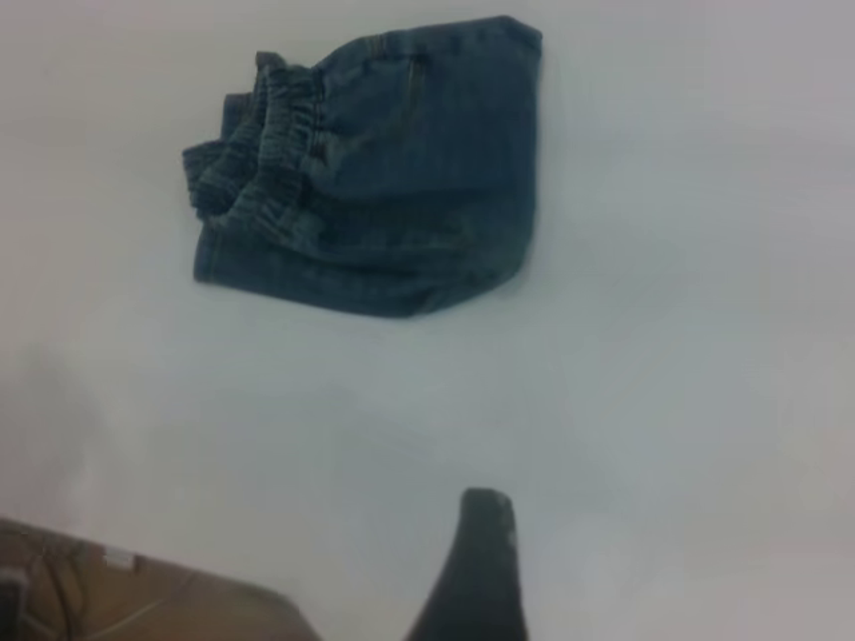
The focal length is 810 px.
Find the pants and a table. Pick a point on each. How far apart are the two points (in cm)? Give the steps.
Pants: pixel (388, 175), depth ≈ 61.0 cm
Table: pixel (227, 468), depth ≈ 60.1 cm
Gap across the image ≈ 24.8 cm
Depth gap = 61.0 − 60.1 = 0.9 cm
Straight-line distance = √(gap across the image² + depth gap²) = √(24.8² + 0.9²) = 24.8 cm
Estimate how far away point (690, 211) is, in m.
0.592
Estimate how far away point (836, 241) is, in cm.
56.3
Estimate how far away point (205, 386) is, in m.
0.628
